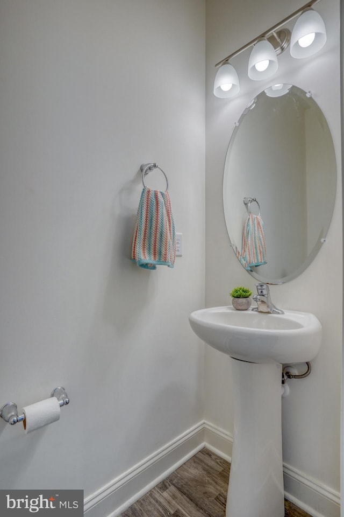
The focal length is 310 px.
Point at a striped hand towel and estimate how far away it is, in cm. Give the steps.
Location: (154, 231)
Opposite edges: (153, 269), (155, 190)
Size in the image = √((155 - 153)² + (269 - 190)²) = 79 px
Actual size ≈ 28.6 cm
Depth = focal length · actual size / size in the image = 310 · 28.6 / 79 = 112.2 cm
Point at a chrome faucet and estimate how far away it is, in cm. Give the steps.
Location: (264, 300)
Opposite edges: (255, 284), (272, 313)
Size in the image = √((272 - 255)² + (313 - 284)²) = 34 px
Actual size ≈ 12.6 cm
Depth = focal length · actual size / size in the image = 310 · 12.6 / 34 = 114.9 cm
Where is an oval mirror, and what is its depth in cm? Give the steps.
Location: (279, 183)
Opposite edges: (273, 283), (286, 84)
Size in the image = √((286 - 273)² + (283 - 84)²) = 199 px
Actual size ≈ 78.4 cm
Depth = focal length · actual size / size in the image = 310 · 78.4 / 199 = 122.1 cm
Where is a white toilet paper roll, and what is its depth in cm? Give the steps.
Location: (41, 414)
Opposite edges: (23, 425), (58, 403)
Size in the image = √((58 - 23)² + (425 - 403)²) = 41 px
Actual size ≈ 11.2 cm
Depth = focal length · actual size / size in the image = 310 · 11.2 / 41 = 84.7 cm
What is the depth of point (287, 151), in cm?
122.4
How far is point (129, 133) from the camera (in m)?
1.178
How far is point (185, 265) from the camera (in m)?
1.411
